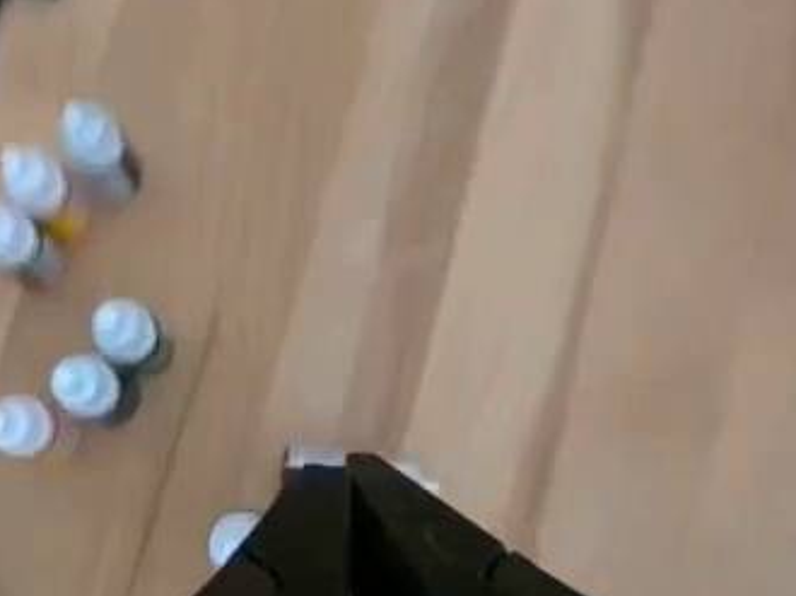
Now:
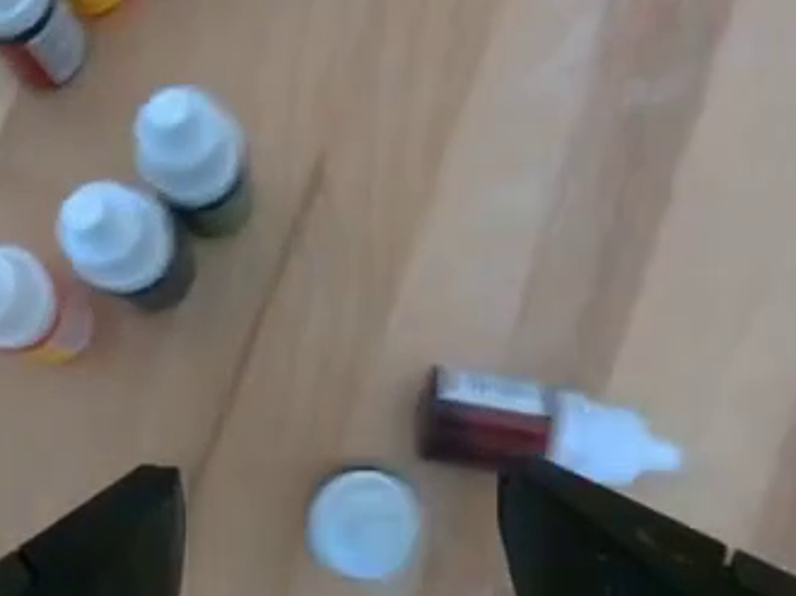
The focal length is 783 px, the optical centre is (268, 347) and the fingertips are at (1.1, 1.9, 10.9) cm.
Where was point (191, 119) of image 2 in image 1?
[122, 319]
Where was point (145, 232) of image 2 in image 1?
[102, 383]
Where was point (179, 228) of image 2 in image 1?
[122, 380]
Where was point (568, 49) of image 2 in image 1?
[365, 231]
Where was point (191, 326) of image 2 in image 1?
[139, 433]
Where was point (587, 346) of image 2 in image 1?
[388, 419]
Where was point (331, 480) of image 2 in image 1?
[219, 520]
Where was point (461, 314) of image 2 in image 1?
[307, 410]
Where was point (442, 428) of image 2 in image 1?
[288, 484]
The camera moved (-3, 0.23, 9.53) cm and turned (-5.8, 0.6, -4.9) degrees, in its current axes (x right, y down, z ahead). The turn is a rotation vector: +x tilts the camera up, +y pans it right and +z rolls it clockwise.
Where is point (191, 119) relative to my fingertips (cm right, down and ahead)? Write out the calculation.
Match in image 1: (122, 319)
Lens distortion: small
Corrected for the turn = (122, 319) rotated by (5.8, -0.6, 4.9) degrees = (118, 226)
Shift in y = 226 - 119 = 107 px
Pixels from centre = 226 - 347 = -121 px
Depth = (focal length * move down - pixels from centre * move ahead) / shift = (783 * 0.23 - (-121) * 9.53) / 107 = (180.09 - (-1153.13)) / 107 = 1333.22 / 107 = 12.5 cm
Right of the camera = (x - centre x) * depth / focal length = (191 - 268) * 12.5 / 783 = -1.2 cm
Down from the camera = (y - centre y) * depth / focal length = (119 - 347) * 12.5 / 783 = -3.6 cm
Offset = (right, down, depth) - fingertips = (-1.2, -3.6, 12.5) - (1.1, 1.9, 10.9) = (-2.3, -5.5, 1.6) cm
Is that point where the fingertips would close? no
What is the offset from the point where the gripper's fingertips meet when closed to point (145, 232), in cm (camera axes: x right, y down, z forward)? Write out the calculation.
Match in image 1: (102, 383)
Lens distortion: small
Corrected for the turn = (102, 383) rotated by (5.8, -0.6, 4.9) degrees = (94, 289)
Shift in y = 289 - 232 = 57 px
Pixels from centre = 289 - 347 = -58 px
Depth = (focal length * move down - pixels from centre * move ahead) / shift = (783 * 0.23 - (-58) * 9.53) / 57 = (180.09 - (-552.74)) / 57 = 732.83 / 57 = 12.9 cm
Right of the camera = (x - centre x) * depth / focal length = (145 - 268) * 12.9 / 783 = -2.0 cm
Down from the camera = (y - centre y) * depth / focal length = (232 - 347) * 12.9 / 783 = -1.9 cm
Offset = (right, down, depth) - fingertips = (-2.0, -1.9, 12.9) - (1.1, 1.9, 10.9) = (-3.1, -3.8, 2.0) cm
Is that point where the fingertips would close? no
